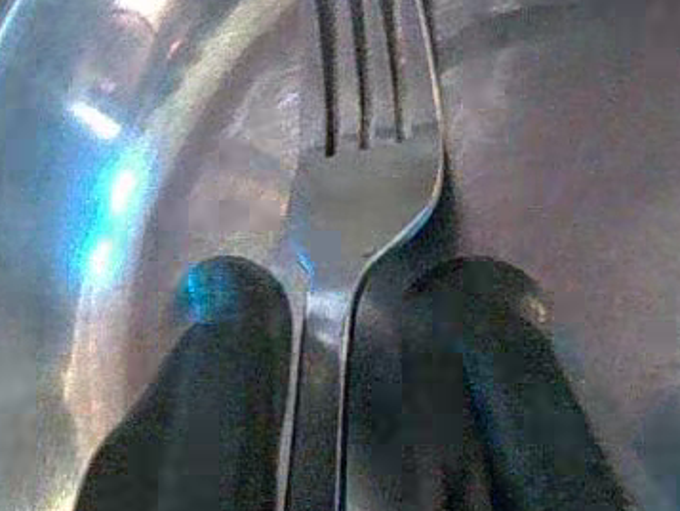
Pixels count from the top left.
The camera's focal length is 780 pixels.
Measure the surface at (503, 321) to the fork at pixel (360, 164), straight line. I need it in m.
0.044
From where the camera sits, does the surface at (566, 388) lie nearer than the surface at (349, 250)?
yes
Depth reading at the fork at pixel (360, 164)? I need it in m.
0.118
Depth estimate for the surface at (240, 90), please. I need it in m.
0.136
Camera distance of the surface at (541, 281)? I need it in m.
0.103
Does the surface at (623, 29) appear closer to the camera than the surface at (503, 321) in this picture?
no
